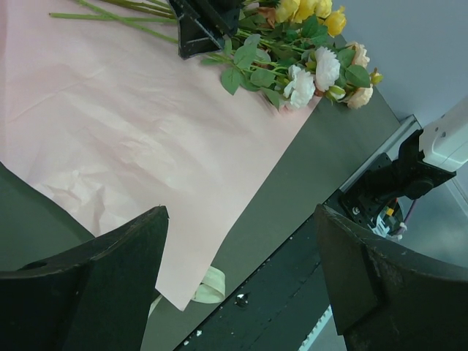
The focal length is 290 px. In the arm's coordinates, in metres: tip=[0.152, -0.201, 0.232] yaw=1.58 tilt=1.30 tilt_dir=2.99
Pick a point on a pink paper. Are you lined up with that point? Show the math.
Pink paper: at (119, 128)
Where the gripper would land if it went straight down: (151, 256)
Gap right in the picture ≈ -0.058 m
Gap up in the picture ≈ 0.150 m
Picture right, in the arm's axes = (cos(yaw), sin(yaw)) = (cos(1.58), sin(1.58)) = (-0.009, 1.000)
Picture up, in the arm's axes = (-sin(yaw), cos(yaw)) = (-1.000, -0.009)
Move = gap right × picture right + gap up × picture up = -0.058 × (-0.009, 1.000) + 0.150 × (-1.000, -0.009) = (-0.149, -0.059) m
Goal = tip + move = (0.152, -0.201) + (-0.149, -0.059) = (0.003, -0.260) m
Distance to move = √((-0.149)² + (-0.059)²) = 0.160 m
Lined up (within 0.02 m)? 0.160 ≥ 0.02, so no
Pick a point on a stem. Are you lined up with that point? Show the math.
Stem: at (158, 36)
Where the gripper would land if it went straight down: (151, 256)
Gap right in the picture ≈ -0.029 m, ignoring height (the point only appears right of the landing spot because of the viewpoint)
Gap up in the picture ≈ 0.316 m
Picture right, in the arm's axes = (cos(yaw), sin(yaw)) = (cos(1.58), sin(1.58)) = (-0.009, 1.000)
Picture up, in the arm's axes = (-sin(yaw), cos(yaw)) = (-1.000, -0.009)
Move = gap right × picture right + gap up × picture up = -0.029 × (-0.009, 1.000) + 0.316 × (-1.000, -0.009) = (-0.316, -0.032) m
Goal = tip + move = (0.152, -0.201) + (-0.316, -0.032) = (-0.164, -0.233) m
Distance to move = √((-0.316)² + (-0.032)²) = 0.318 m
Lined up (within 0.02 m)? 0.318 ≥ 0.02, so no
